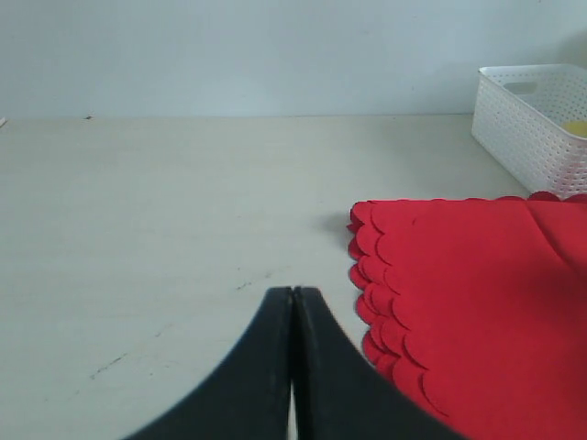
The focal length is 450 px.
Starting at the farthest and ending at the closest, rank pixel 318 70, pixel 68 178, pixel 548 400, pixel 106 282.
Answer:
pixel 318 70 > pixel 68 178 > pixel 106 282 > pixel 548 400

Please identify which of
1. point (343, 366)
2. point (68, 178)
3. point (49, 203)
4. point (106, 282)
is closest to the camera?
point (343, 366)

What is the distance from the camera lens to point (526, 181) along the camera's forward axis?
52.6cm

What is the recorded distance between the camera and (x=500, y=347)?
342 mm

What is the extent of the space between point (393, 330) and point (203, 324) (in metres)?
0.149

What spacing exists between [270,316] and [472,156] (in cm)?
55.3

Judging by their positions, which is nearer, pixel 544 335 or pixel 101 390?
pixel 101 390

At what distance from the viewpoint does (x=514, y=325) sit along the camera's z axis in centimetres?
35.8

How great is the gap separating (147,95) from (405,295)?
47.1cm

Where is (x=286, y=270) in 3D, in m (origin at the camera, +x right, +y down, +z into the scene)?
(-0.005, 0.065, 0.410)

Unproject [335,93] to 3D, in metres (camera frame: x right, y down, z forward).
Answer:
(0.064, -0.157, 0.669)

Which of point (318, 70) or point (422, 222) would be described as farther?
point (318, 70)

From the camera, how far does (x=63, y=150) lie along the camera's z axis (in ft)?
1.931

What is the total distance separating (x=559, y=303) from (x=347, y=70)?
0.410 m

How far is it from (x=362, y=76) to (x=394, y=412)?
2.077 ft

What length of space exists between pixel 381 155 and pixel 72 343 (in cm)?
40.8

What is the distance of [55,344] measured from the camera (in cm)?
34.4

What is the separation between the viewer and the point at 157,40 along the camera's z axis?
2.007 feet

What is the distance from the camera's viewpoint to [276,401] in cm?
6.8

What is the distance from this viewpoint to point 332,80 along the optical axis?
65.7 centimetres

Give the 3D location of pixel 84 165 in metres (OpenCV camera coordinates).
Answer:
(-0.255, -0.042, 0.559)

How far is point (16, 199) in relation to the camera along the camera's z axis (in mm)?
499

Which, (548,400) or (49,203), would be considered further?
(49,203)
